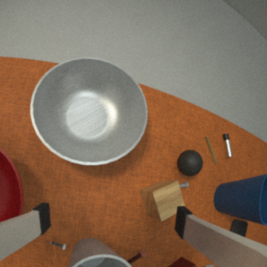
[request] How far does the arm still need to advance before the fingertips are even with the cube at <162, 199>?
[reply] ~7.8 cm
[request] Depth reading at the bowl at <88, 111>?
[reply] ~24.3 cm
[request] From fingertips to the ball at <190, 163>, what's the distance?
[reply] ~16.0 cm
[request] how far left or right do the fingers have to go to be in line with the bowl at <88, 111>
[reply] 3.8 cm to the left
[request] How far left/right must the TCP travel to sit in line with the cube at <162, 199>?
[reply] 6.2 cm to the right
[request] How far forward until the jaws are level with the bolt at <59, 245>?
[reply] ~6.4 cm
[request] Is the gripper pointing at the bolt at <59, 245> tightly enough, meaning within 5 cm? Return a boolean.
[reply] False
